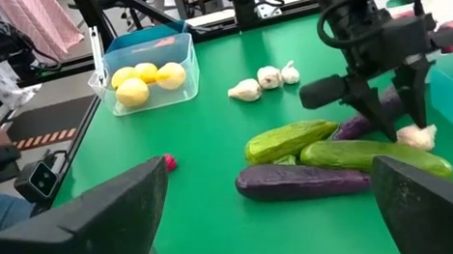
### After a horizontal flip of this photo, the gripper would be on which side of the garlic bulb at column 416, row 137: right or left?
right

### To get the garlic bulb more centred, should the arm rotate the camera a bit right?
yes

### If this photo were flipped upside down, would the long purple eggplant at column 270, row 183 appear above the garlic bulb?
yes

